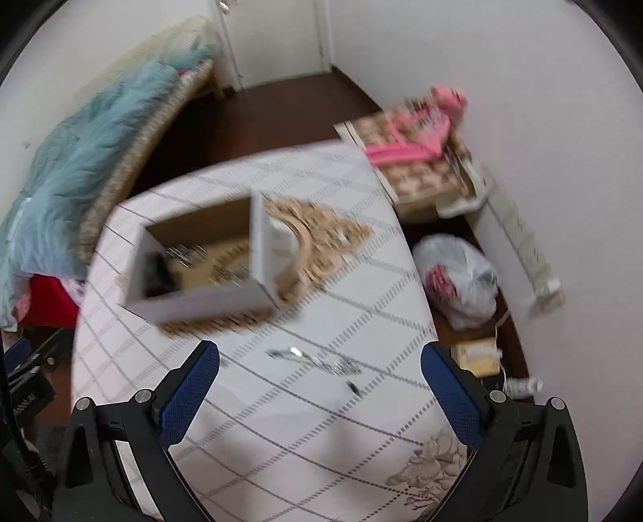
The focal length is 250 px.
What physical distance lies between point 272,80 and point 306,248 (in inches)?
93.48

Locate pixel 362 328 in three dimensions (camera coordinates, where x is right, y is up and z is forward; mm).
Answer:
(44, -58, 251)

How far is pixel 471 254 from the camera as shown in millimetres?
580

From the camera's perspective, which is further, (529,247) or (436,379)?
(529,247)

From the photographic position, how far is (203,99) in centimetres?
174.6

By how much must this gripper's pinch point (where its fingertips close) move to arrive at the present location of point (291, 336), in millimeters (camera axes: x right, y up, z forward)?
(-31, -31, 125)

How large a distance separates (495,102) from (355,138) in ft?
1.621

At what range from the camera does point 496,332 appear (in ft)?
1.964

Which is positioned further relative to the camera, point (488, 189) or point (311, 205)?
point (488, 189)

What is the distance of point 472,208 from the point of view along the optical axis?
614 millimetres

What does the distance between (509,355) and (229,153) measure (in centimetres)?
155.0

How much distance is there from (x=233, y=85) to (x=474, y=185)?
7.474 ft

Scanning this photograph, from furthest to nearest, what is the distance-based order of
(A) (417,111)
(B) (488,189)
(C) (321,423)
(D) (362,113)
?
(D) (362,113) → (A) (417,111) → (B) (488,189) → (C) (321,423)

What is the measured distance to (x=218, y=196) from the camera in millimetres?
372

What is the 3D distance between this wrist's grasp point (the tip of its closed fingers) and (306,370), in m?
0.124

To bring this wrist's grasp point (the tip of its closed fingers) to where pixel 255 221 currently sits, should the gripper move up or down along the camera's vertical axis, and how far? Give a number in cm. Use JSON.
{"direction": "up", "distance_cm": 8.8}

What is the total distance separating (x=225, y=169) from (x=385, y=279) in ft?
1.132

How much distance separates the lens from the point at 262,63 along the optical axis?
1.595 metres

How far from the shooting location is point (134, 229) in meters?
0.369

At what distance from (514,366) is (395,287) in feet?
1.980

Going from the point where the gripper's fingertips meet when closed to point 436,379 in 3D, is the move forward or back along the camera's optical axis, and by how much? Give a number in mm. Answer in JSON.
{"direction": "back", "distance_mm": 40}

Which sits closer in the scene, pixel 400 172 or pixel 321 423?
pixel 321 423

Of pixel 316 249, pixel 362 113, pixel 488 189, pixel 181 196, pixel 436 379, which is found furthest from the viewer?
pixel 362 113

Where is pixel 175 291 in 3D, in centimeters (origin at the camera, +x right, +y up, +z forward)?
(-19.0, -2.4, 28.7)

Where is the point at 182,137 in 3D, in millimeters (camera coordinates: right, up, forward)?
(-1017, 1005, 1432)

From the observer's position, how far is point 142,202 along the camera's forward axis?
406mm

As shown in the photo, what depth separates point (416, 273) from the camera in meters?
0.278
